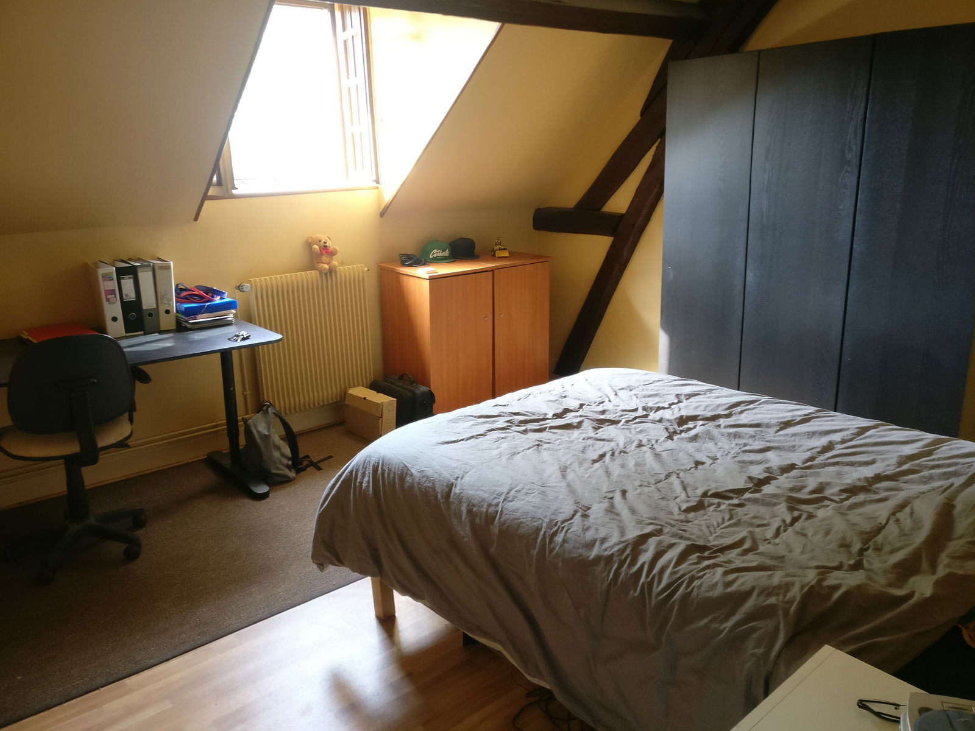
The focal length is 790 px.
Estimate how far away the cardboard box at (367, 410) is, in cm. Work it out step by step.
Edge pixels: (370, 389), (370, 440)
Actual size ≈ 29.9 cm
Apparent size = 440 - 389 = 51 px
Depth = focal length · actual size / apparent size = 790 · 29.9 / 51 = 463.2 cm
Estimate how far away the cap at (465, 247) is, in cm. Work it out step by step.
Edge pixels: (449, 247), (476, 247)
Actual size ≈ 16.7 cm
Apparent size = 476 - 449 = 27 px
Depth = focal length · actual size / apparent size = 790 · 16.7 / 27 = 488.6 cm
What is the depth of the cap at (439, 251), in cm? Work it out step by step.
Edge pixels: (419, 255), (452, 255)
Actual size ≈ 20.2 cm
Apparent size = 452 - 419 = 33 px
Depth = focal length · actual size / apparent size = 790 · 20.2 / 33 = 483.6 cm
